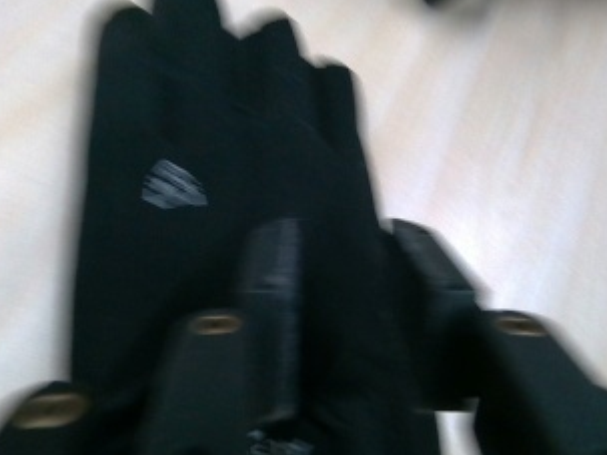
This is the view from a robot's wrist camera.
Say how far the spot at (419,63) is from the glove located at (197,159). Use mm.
125 millimeters
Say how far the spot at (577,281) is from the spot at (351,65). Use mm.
140 millimeters
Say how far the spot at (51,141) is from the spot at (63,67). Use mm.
36 millimeters
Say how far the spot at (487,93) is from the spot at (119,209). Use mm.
181 millimeters
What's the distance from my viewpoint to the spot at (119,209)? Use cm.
15.0 centimeters
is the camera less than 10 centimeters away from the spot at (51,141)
Nope
